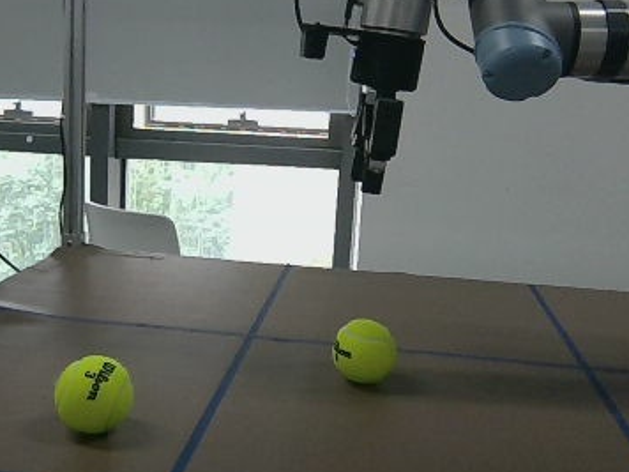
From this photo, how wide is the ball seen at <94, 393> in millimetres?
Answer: 66 millimetres
